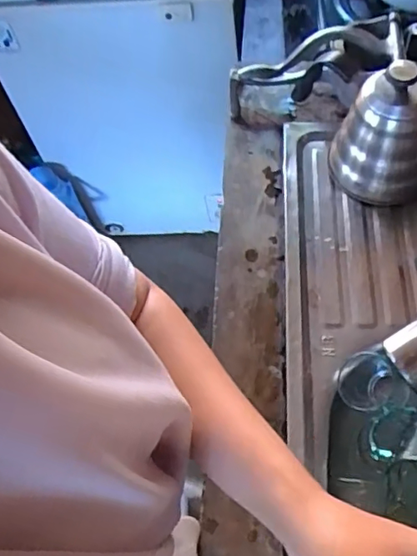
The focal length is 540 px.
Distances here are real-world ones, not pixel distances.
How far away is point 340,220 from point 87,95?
37.93 inches

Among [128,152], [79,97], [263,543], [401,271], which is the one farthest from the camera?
[128,152]

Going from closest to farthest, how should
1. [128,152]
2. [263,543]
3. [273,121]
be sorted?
[263,543]
[273,121]
[128,152]

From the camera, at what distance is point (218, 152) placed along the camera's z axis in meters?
1.523

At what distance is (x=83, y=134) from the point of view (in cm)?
152.4

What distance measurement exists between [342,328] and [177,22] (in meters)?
0.896

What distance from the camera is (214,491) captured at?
0.514 meters

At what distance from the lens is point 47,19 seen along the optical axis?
4.060ft

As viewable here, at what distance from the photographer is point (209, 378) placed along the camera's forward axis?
37.1cm

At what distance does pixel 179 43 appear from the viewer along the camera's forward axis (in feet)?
4.143

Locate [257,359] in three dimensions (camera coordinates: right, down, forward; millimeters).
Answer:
(54, 90, 589)

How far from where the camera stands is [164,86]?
138.6cm

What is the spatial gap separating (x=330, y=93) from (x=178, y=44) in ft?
1.901

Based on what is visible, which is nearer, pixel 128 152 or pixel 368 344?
pixel 368 344

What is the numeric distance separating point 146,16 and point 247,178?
2.207 feet

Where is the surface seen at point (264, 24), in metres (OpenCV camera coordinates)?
(0.118, -0.521, 1.125)

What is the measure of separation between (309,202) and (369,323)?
19.4 cm

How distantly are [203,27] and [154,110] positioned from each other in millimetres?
300

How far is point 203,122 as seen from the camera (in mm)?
1457

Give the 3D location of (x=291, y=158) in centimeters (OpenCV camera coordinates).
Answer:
(11.7, -16.7, 75.7)

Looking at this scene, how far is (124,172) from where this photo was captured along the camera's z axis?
1635mm

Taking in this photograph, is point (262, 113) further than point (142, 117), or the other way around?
point (142, 117)
